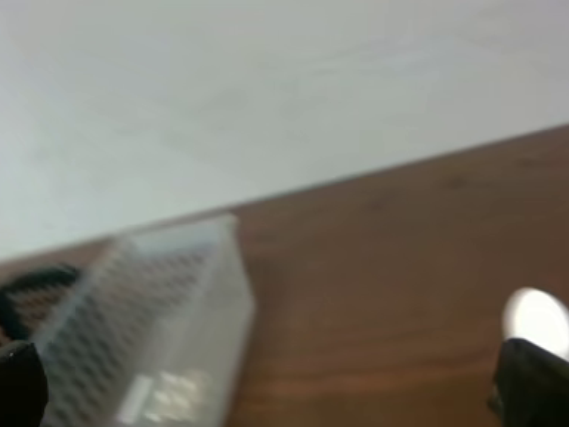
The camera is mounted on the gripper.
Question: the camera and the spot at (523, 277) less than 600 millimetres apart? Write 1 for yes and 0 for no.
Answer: 1

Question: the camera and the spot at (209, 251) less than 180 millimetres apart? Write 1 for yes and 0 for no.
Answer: 0

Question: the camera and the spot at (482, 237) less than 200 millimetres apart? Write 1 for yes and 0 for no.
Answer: 0

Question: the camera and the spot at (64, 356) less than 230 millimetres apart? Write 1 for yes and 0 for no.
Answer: 0

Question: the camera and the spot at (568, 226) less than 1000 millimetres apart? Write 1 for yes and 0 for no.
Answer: 1

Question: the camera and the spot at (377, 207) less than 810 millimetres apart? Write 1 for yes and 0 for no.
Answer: 1

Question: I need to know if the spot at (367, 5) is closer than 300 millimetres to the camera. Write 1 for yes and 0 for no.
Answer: 0

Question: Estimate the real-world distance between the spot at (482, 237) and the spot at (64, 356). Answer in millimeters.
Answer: 360 millimetres

